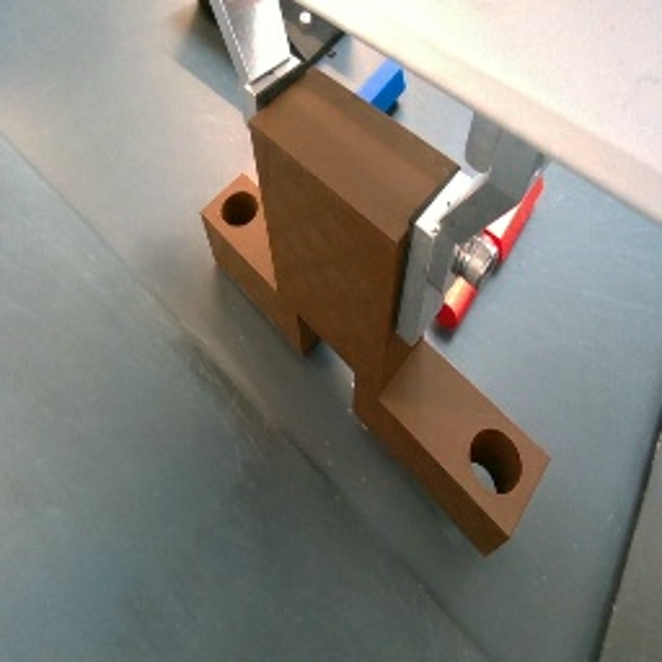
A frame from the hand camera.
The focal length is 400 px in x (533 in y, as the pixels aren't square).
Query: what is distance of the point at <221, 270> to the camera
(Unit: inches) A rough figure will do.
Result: ~9 inches
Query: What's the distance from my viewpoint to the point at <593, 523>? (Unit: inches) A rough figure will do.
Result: ~7 inches
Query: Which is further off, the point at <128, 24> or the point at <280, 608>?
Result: The point at <128, 24>
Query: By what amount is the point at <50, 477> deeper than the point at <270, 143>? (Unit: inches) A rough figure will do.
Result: ~2 inches
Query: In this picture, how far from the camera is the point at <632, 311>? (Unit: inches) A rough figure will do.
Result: ~9 inches
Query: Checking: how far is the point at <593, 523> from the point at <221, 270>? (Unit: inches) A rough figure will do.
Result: ~8 inches
